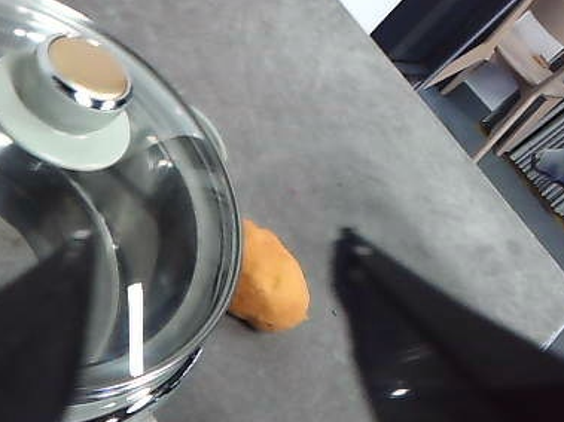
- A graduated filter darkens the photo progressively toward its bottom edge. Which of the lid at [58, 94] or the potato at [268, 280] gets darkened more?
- The potato
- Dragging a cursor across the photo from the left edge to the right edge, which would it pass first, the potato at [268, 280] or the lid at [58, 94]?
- The lid
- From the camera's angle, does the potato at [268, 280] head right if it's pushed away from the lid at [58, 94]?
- Yes
